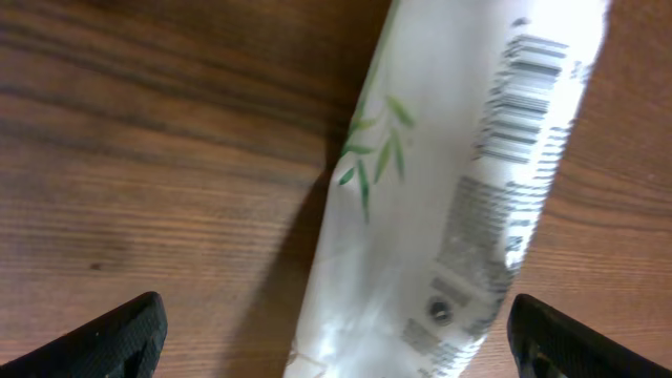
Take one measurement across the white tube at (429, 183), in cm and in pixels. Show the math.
True size ≈ 5.6 cm
Edge pixels: (344, 153), (537, 221)
Apparent size = √((537 - 344)² + (221 - 153)²) = 205 px
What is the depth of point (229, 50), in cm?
10.1
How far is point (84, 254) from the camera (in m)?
0.101
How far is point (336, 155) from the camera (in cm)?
12.2
